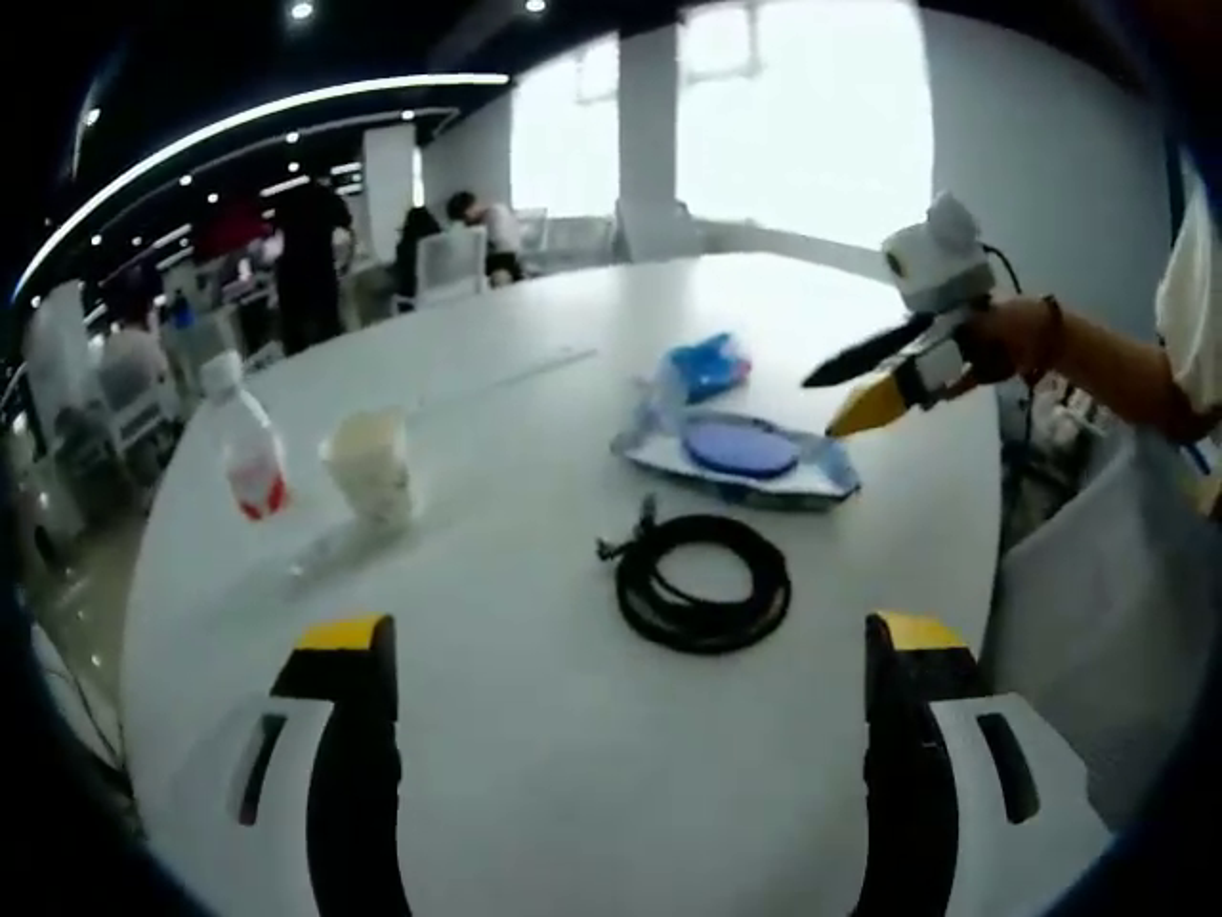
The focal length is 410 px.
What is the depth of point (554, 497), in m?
0.320
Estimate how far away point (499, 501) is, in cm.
31.5
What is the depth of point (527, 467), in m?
0.354
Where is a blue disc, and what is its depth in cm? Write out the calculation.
Position in the image: (722, 447)
Edge pixels: (682, 440), (799, 459)
Span in pixels = sqrt((799 - 682)**2 + (459 - 440)**2) = 119 px
Real span ~ 10.7 cm
Distance = focal length * real span / span in pixels = 410 * 10.7 / 119 = 36.9 cm
